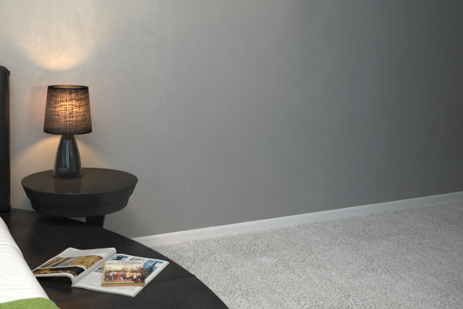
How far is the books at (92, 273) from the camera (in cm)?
197.1
